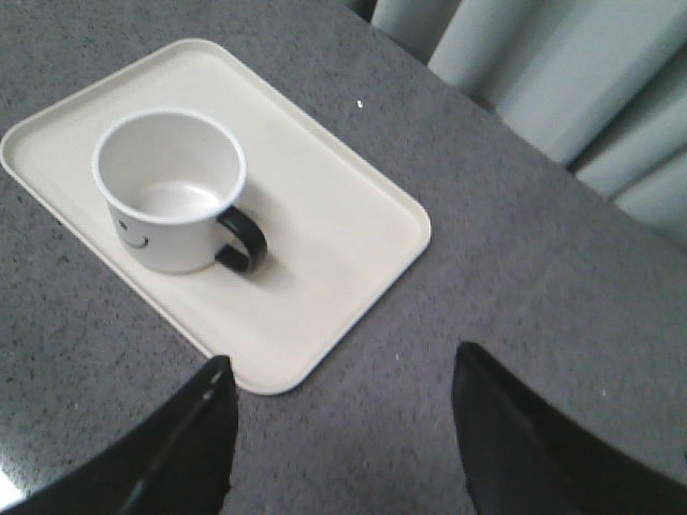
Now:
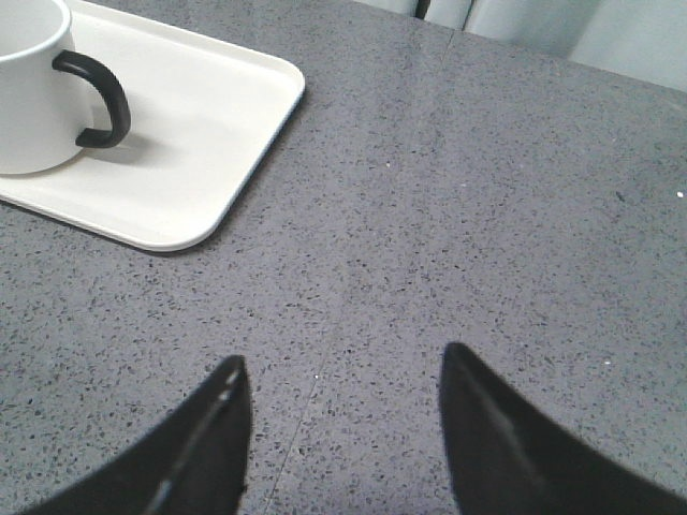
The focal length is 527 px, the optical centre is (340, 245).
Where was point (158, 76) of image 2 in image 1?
[303, 184]
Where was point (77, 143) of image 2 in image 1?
[216, 258]
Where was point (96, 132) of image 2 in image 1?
[234, 250]
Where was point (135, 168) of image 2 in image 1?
[255, 287]
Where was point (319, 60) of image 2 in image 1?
[453, 202]
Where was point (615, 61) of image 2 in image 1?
out of view
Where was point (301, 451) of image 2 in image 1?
out of view
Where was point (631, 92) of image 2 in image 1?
out of view
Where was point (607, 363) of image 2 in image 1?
out of view
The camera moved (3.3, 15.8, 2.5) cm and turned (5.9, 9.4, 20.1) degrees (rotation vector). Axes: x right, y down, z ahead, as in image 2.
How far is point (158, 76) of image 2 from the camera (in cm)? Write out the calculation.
Same point in image 1: (303, 184)
Lens distortion: small
Corrected for the turn = (303, 184) rotated by (-5.9, -9.4, -20.1) degrees = (207, 269)
Disparity in y = 269 - 76 = 193 px
Pixels from centre = 269 - 245 = 24 px
Depth = (focal length · move down - pixels from centre · move ahead) / disparity = (527 · 15.8 - 24 · 2.5) / 193 = (8326.6 - 60) / 193 = 8266.6 / 193 = 42.8 cm
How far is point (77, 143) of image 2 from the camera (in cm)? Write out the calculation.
Same point in image 1: (216, 258)
Lens distortion: small
Corrected for the turn = (216, 258) rotated by (-5.9, -9.4, -20.1) degrees = (143, 374)
Disparity in y = 374 - 143 = 231 px
Pixels from centre = 374 - 245 = 129 px
Depth = (focal length · move down - pixels from centre · move ahead) / disparity = (527 · 15.8 - 129 · 2.5) / 231 = (8326.6 - 322.5) / 231 = 8004.1 / 231 = 34.6 cm
